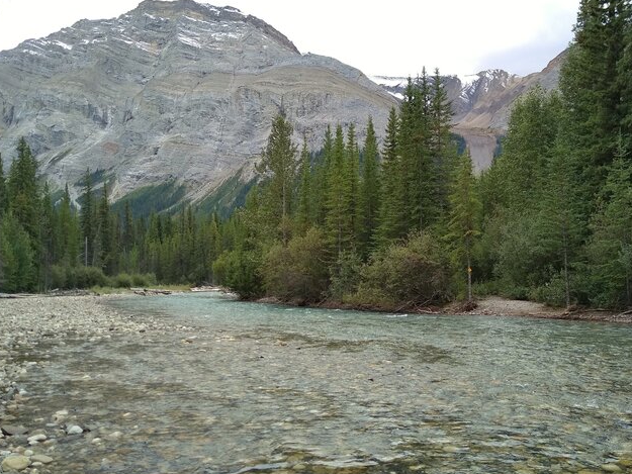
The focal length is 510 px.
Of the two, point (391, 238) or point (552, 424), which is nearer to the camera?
point (552, 424)

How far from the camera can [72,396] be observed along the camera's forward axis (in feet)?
37.0

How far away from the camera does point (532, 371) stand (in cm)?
1381

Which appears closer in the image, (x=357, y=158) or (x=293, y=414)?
(x=293, y=414)

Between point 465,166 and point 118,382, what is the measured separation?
36.0 metres

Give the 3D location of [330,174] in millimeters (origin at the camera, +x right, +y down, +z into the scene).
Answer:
(1780, -7682, 61803)

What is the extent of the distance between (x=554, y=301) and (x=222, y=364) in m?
29.0

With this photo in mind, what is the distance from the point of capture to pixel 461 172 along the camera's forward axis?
139 ft

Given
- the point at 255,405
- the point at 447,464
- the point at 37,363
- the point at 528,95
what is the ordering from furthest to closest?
the point at 528,95
the point at 37,363
the point at 255,405
the point at 447,464

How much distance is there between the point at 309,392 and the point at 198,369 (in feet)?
13.9

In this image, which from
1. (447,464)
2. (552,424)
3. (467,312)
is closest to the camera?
(447,464)

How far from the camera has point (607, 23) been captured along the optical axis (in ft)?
129

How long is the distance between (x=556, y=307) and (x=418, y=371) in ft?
87.1

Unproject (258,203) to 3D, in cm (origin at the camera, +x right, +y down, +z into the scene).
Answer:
(-843, -498, 7554)

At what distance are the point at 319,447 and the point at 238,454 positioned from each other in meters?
1.23

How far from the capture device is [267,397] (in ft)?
36.8

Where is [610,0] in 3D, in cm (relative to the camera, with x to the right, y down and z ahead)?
(2408, -1935, 3959)

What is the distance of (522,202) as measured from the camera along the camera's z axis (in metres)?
51.9

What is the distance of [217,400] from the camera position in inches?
433

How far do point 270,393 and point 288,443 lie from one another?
11.1 ft

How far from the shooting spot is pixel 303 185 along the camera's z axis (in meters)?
68.7

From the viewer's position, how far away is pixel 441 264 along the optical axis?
143ft

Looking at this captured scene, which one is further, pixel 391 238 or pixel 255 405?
pixel 391 238
